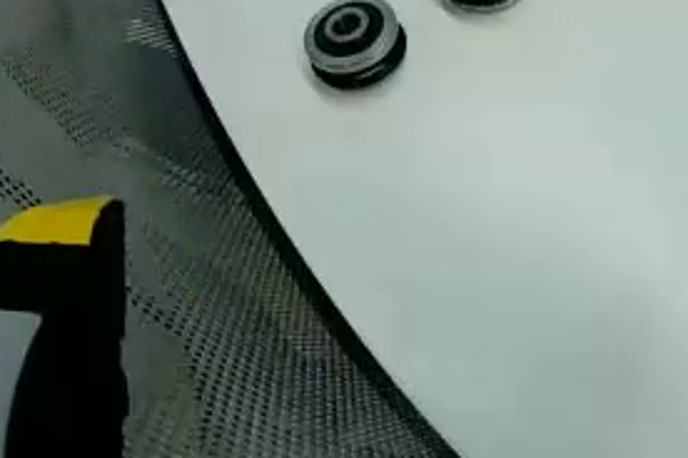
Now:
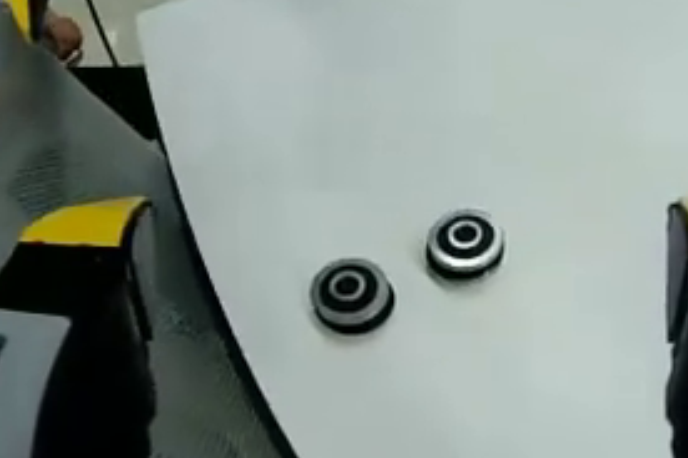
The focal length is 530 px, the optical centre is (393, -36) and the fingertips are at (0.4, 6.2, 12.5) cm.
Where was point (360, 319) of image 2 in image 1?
[363, 64]
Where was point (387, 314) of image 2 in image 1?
[396, 57]
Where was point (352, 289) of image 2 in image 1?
[353, 28]
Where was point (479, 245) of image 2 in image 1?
out of view
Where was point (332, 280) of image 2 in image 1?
[329, 20]
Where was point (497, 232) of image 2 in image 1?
out of view
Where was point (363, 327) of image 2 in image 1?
[367, 76]
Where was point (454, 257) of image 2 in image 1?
out of view
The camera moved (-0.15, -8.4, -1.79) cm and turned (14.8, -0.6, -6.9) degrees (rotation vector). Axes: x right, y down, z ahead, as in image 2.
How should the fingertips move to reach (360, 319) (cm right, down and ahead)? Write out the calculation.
Match in image 1: (363, 64)
Lens distortion: too large to triangulate
Depth: about 22.3 cm
Right of the camera: about -1.7 cm
Down from the camera: about 17.9 cm
From the fingertips = (right, down, depth) - fingertips = (-1.7, 17.9, 22.3) - (0.4, 6.2, 12.5) = (-2.1, 11.7, 9.8) cm
Between the fingers? no
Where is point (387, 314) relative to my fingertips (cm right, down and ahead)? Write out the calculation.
Match in image 1: (396, 57)
Lens distortion: too large to triangulate
Depth: about 23.3 cm
Right of the camera: about -0.3 cm
Down from the camera: about 18.3 cm
From the fingertips = (right, down, depth) - fingertips = (-0.3, 18.3, 23.3) - (0.4, 6.2, 12.5) = (-0.7, 12.1, 10.8) cm
Between the fingers? no
